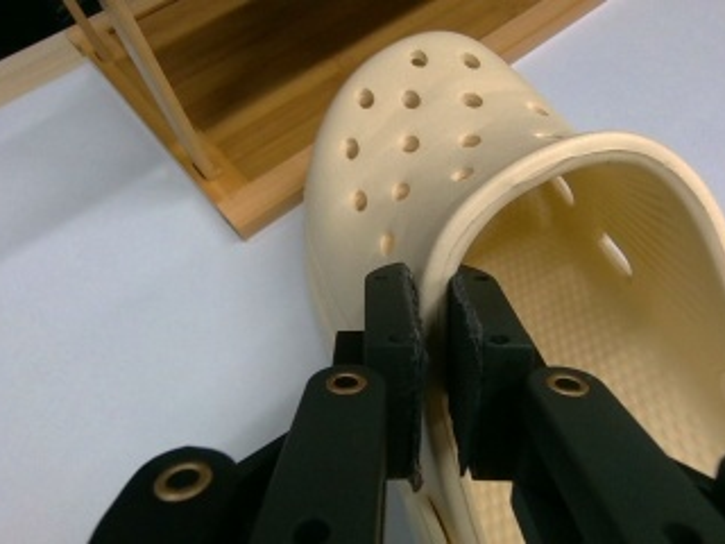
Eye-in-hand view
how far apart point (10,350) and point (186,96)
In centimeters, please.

~15.9cm

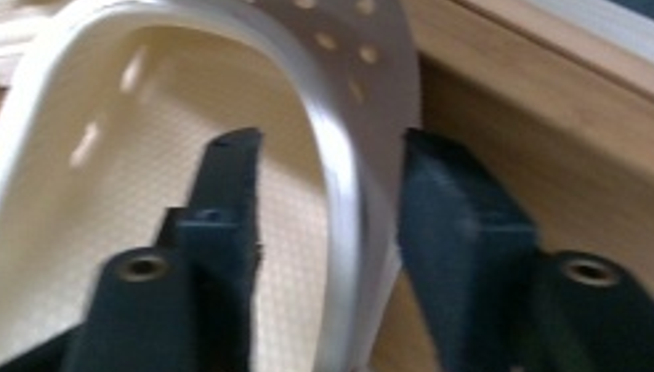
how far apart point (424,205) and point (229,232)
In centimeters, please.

~3.2cm

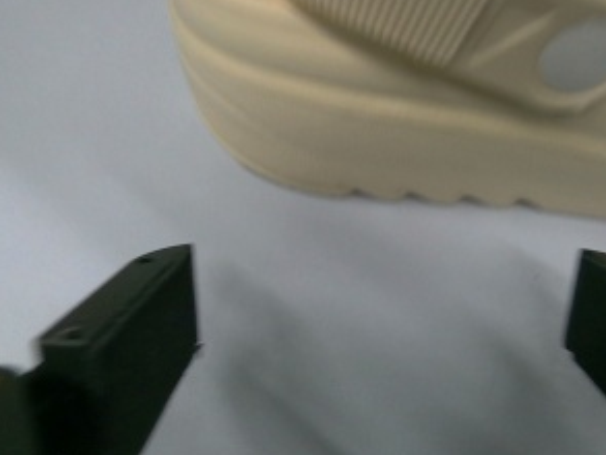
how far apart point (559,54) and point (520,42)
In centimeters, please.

~0.9cm

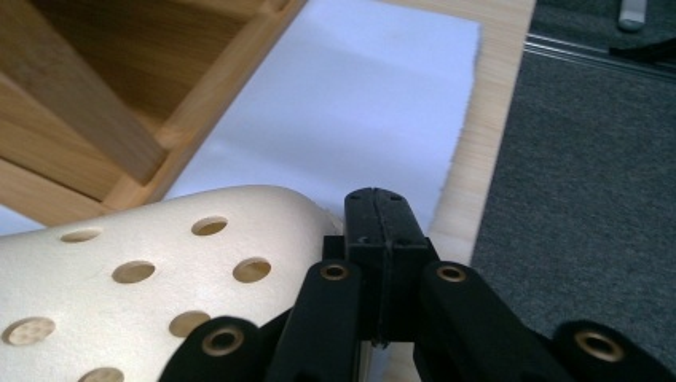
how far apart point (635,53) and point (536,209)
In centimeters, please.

~64.6cm

